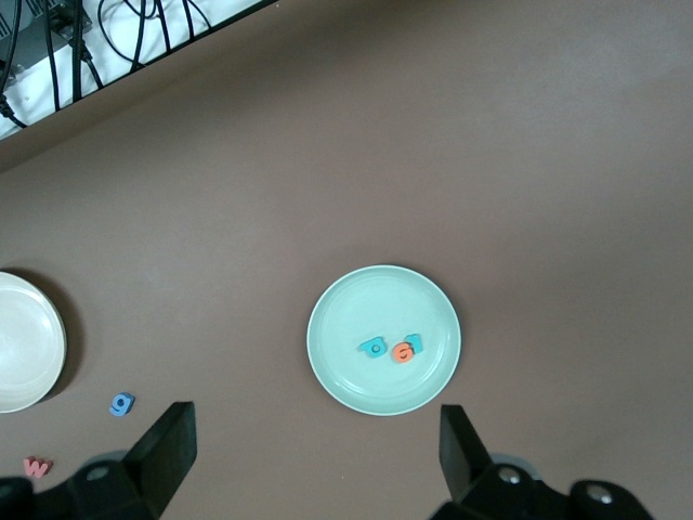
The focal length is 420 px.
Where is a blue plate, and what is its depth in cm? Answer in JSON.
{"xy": [381, 309], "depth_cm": 56.1}
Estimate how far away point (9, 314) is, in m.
0.58
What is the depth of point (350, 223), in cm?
56.0
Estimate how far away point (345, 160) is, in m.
0.55
